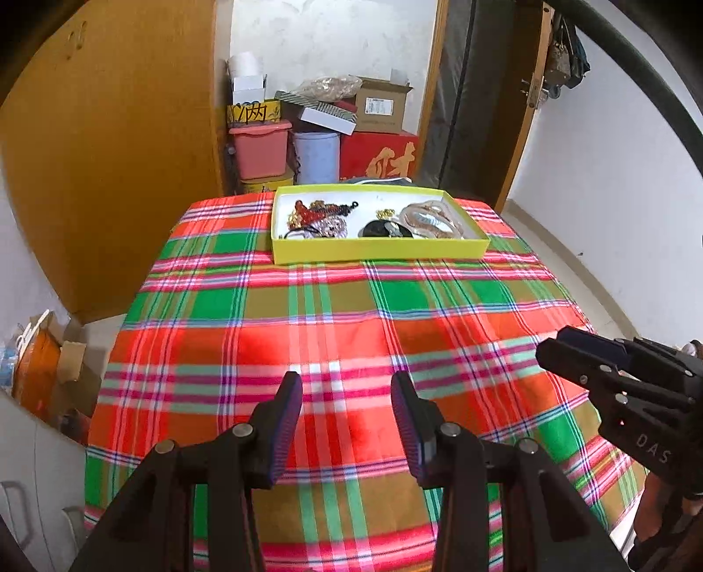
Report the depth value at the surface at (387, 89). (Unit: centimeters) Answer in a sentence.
The surface at (387, 89) lies at roughly 86.2 cm from the camera.
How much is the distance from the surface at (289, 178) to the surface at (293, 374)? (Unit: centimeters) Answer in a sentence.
The real-world distance between the surface at (289, 178) and the surface at (293, 374) is approximately 100.1 cm.
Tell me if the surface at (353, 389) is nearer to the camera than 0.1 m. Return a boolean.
false
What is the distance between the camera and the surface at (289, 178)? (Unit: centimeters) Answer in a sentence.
The surface at (289, 178) lies at roughly 94.3 cm from the camera.
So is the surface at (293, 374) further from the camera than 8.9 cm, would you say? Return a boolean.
true
